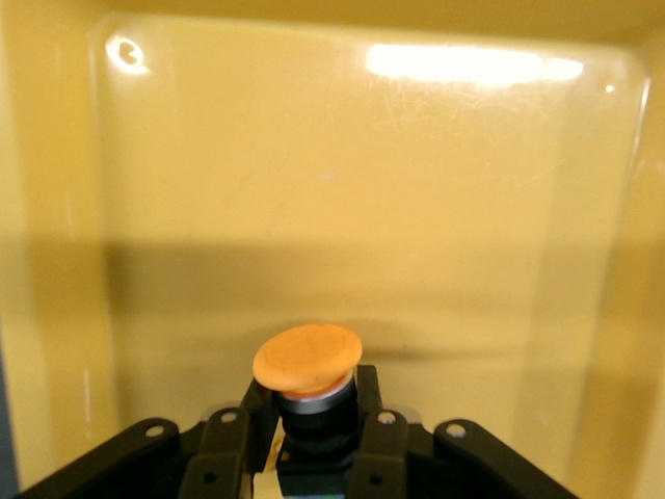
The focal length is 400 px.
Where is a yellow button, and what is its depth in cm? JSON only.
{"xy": [303, 361], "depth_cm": 13.9}
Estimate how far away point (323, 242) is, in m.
0.17
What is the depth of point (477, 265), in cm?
17.4
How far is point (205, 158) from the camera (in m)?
0.16
